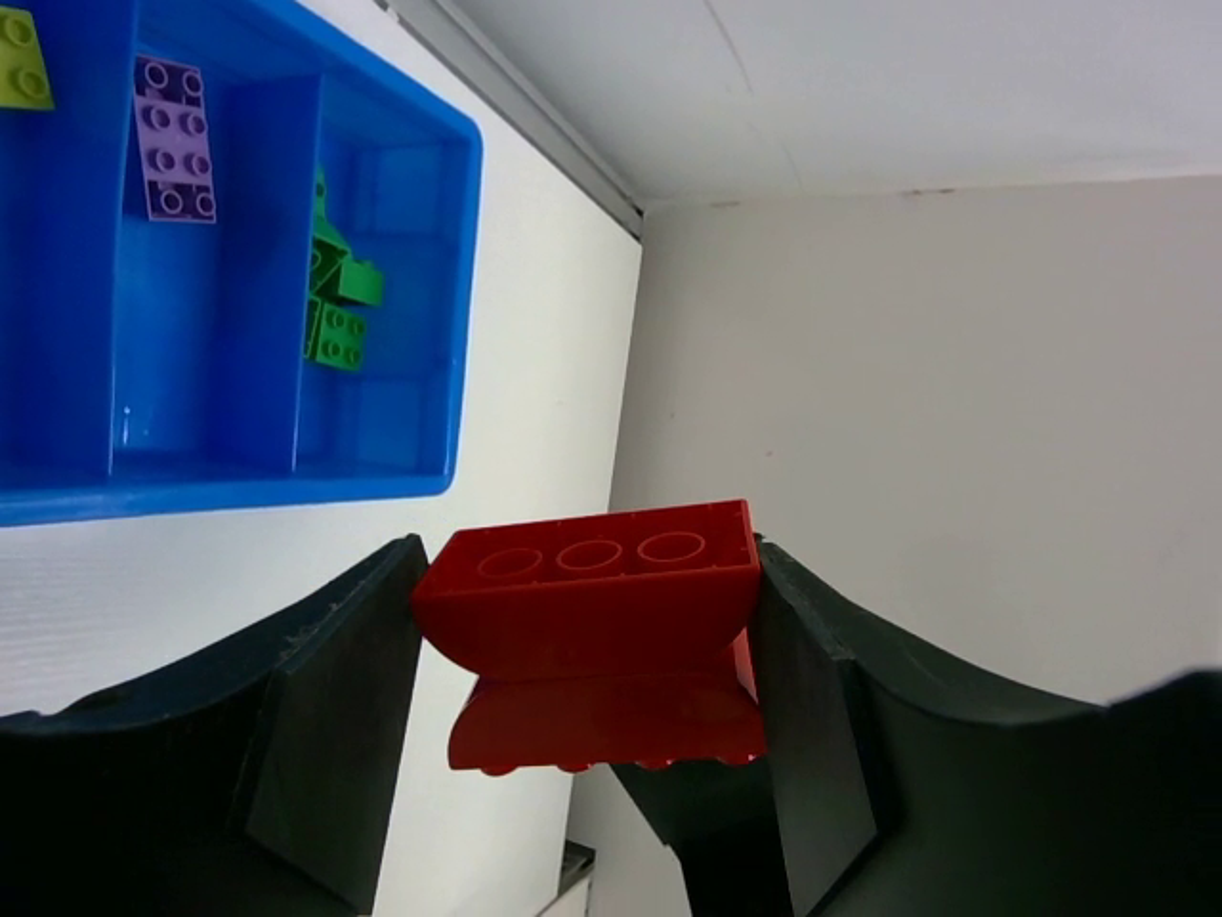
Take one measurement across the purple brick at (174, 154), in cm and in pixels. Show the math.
True size ≈ 6.3 cm
Edge pixels: (165, 61), (181, 221)
Size in pixels = √((181 − 165)² + (221 − 61)²) = 161 px
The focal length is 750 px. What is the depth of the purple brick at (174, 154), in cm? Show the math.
Distance = focal length × true size / size in pixels = 750 × 6.3 / 161 = 29.3 cm
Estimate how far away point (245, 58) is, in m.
0.317
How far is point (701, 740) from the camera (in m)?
0.135
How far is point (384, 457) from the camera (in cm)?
41.7
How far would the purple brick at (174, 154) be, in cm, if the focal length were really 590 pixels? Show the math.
Distance = focal length × true size / size in pixels = 590 × 6.3 / 161 = 23.1 cm
